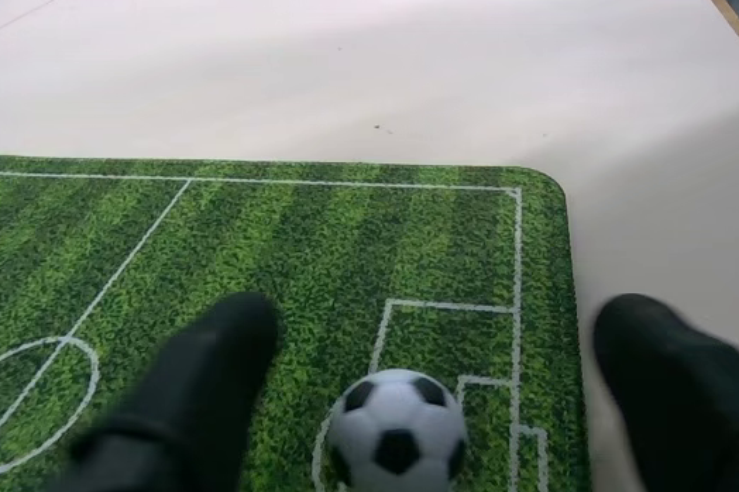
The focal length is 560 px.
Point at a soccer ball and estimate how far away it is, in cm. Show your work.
Location: (397, 437)
Edges: (327, 438), (467, 438)
Size in the image = 467 − 327 = 140 px
Actual size ≈ 2.5 cm
Depth = focal length × actual size ÷ size in the image = 560 × 2.5 ÷ 140 = 10.0 cm
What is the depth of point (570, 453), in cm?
10.8
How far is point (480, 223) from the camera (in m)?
0.165
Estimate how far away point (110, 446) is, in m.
0.069
